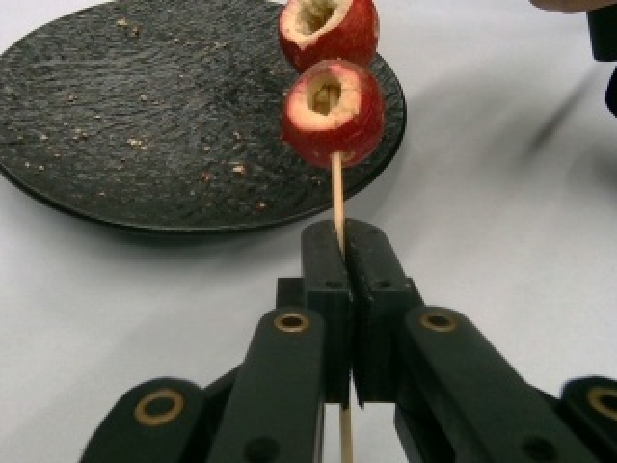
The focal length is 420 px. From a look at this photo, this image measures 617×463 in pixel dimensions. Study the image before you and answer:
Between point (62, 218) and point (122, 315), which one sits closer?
point (122, 315)

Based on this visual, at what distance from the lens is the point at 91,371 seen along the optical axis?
0.136 metres

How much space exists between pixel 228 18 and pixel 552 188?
22.1cm

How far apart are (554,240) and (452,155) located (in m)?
0.068

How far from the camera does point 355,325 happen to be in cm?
8.4

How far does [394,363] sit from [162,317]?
0.336ft

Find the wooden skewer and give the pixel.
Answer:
(338, 199)

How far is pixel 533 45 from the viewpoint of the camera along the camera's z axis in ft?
1.115

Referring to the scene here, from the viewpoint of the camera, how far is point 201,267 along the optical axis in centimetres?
16.8

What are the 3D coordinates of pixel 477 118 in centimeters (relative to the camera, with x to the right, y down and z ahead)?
(10.4, -7.0, 26.2)

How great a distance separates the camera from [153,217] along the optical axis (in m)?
0.155

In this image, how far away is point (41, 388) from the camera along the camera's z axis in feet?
0.428

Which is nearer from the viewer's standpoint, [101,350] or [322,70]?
[322,70]

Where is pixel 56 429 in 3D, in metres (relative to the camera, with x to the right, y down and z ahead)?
(-0.077, 0.061, 0.124)

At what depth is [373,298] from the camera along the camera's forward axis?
7.7 centimetres

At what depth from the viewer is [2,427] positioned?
12.2 centimetres

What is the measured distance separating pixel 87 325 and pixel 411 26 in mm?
321

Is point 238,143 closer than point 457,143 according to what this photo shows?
Yes
